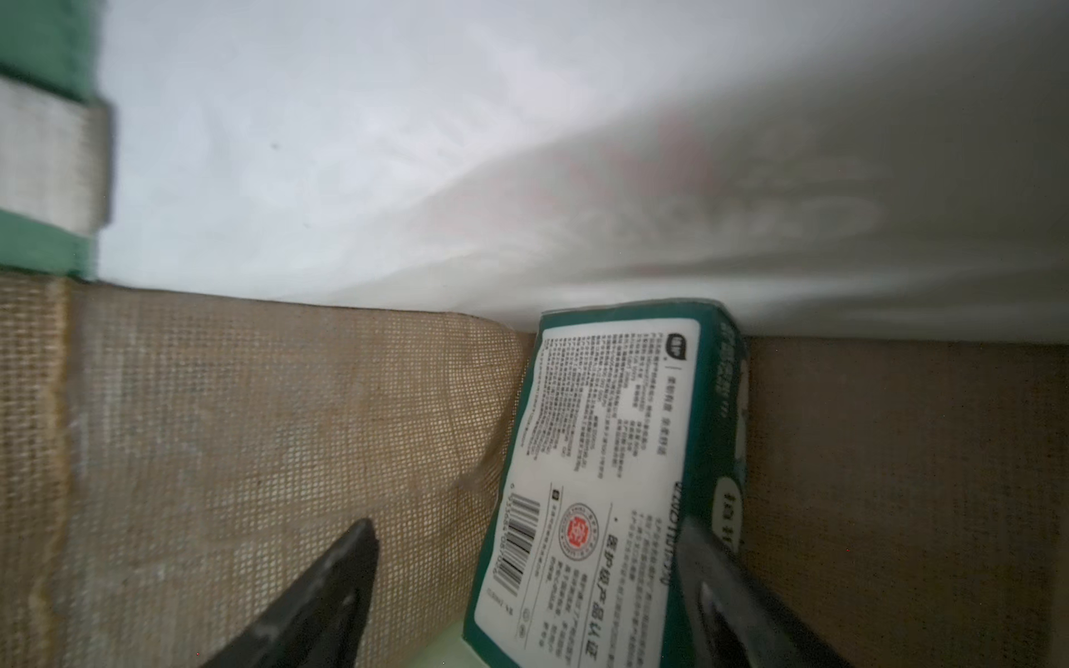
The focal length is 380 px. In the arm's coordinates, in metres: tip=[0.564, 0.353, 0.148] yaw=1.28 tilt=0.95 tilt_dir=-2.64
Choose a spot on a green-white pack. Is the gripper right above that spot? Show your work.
Green-white pack: at (629, 432)
Going straight down, the gripper lands at: (627, 506)
Error right in the picture ~ -0.001 m
Error up in the picture ~ 0.023 m
Picture right, in the arm's axes = (cos(yaw), sin(yaw)) = (cos(1.28), sin(1.28)) = (0.287, 0.958)
Picture up, in the arm's axes = (-sin(yaw), cos(yaw)) = (-0.958, 0.287)
Move = error right * picture right + error up * picture up = -0.001 * (0.287, 0.958) + 0.023 * (-0.958, 0.287) = (-0.022, 0.006) m
Goal = tip + move = (0.564, 0.353) + (-0.022, 0.006) = (0.542, 0.359) m
Distance to move = sqrt((-0.022)**2 + 0.006**2) = 0.023 m
Lined up (within 0.02 m)? 0.023 >= 0.02, so no
